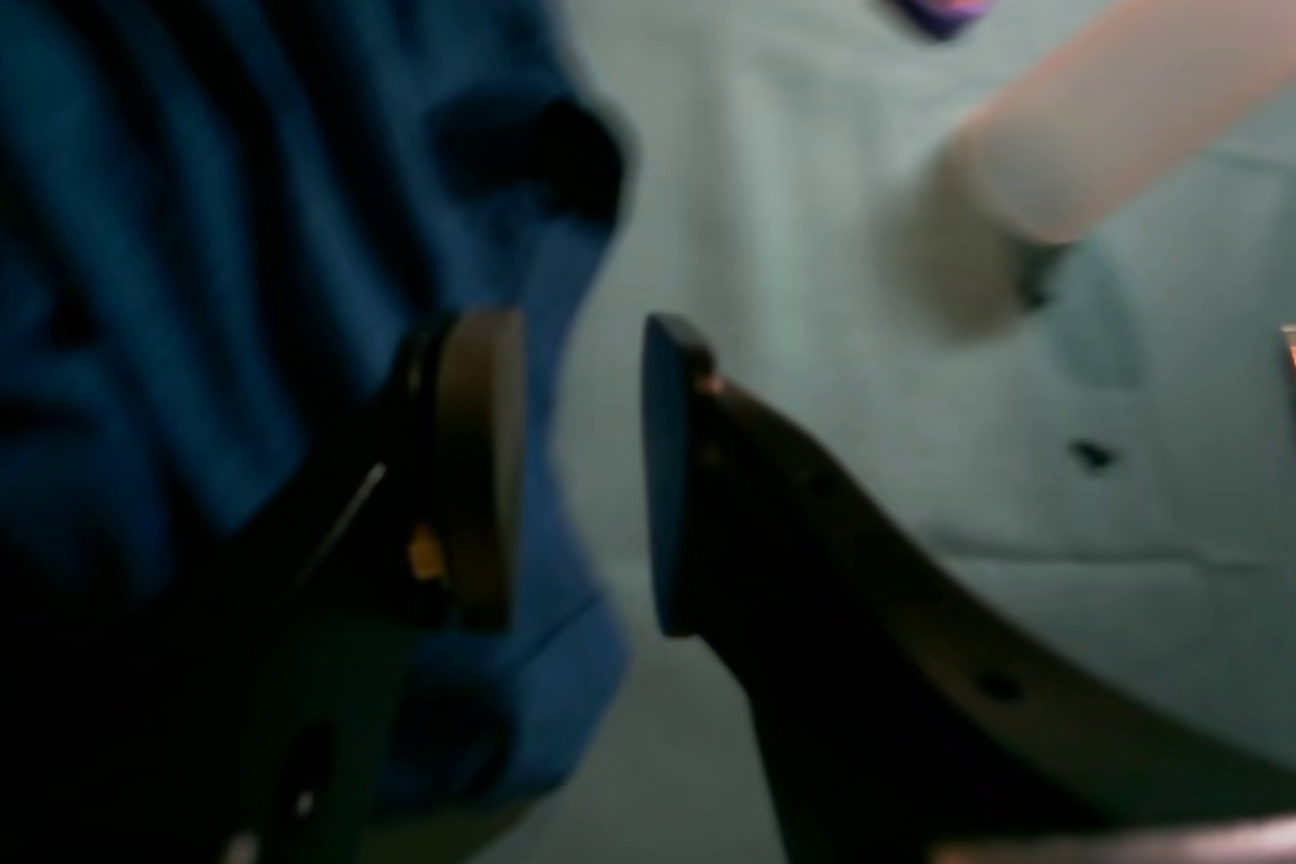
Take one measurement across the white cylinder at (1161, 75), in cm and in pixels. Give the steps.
True size ≈ 6.8 cm
Edges: (1111, 4), (1208, 140)
Apparent size = √((1208 − 1111)² + (140 − 4)²) = 167 px
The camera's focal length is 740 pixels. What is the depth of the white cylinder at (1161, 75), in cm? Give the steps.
Depth = focal length × true size / apparent size = 740 × 6.8 / 167 = 30.1 cm
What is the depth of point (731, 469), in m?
0.083
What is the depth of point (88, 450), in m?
0.158
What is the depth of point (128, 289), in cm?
16.9
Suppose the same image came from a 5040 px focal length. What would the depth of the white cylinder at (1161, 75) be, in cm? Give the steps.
Depth = focal length × true size / apparent size = 5040 × 6.8 / 167 = 205.2 cm
